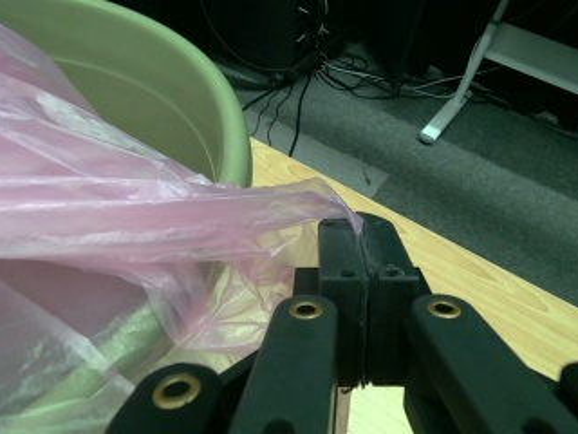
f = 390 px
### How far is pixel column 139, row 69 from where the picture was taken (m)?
The distance between the lens and pixel column 139, row 69 is 0.187 m.

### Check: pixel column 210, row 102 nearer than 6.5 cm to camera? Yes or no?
no

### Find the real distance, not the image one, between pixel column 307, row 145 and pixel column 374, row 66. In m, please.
In the real scene, pixel column 307, row 145 and pixel column 374, row 66 are separated by 0.700 m, point to point.

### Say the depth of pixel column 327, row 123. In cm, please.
The estimated depth of pixel column 327, row 123 from the camera is 158.1 cm.

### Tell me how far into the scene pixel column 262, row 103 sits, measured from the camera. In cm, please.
The distance between the lens and pixel column 262, row 103 is 161.6 cm.

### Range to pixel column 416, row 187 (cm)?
Pixel column 416, row 187 has a depth from the camera of 139.2 cm.

